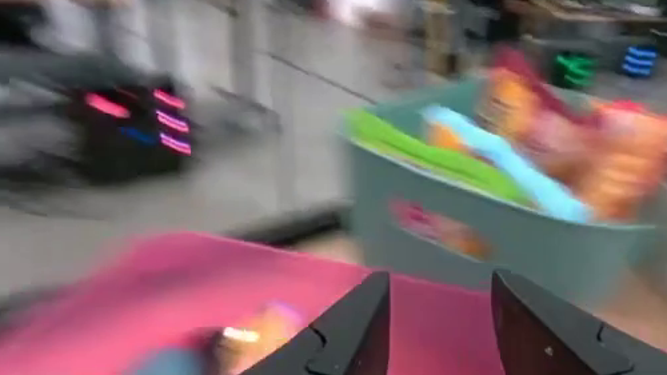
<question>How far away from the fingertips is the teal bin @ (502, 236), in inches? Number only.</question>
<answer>3.6</answer>
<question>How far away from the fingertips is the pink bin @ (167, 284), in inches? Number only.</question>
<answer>7.1</answer>
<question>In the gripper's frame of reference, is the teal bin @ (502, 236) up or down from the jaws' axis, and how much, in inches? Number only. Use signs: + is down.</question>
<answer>0.9</answer>
